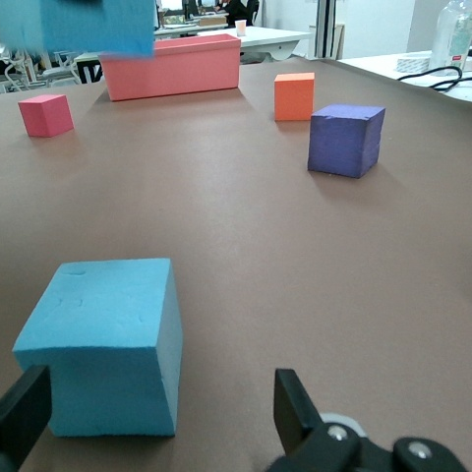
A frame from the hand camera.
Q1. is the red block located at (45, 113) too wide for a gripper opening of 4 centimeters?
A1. yes

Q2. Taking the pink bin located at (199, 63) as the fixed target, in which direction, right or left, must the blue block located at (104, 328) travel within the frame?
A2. right

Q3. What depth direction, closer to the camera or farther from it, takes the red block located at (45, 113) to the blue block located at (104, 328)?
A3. closer

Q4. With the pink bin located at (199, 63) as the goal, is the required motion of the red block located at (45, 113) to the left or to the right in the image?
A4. right

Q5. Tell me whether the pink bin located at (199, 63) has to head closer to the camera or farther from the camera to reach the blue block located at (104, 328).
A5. closer

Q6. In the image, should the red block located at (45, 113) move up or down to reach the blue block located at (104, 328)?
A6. down

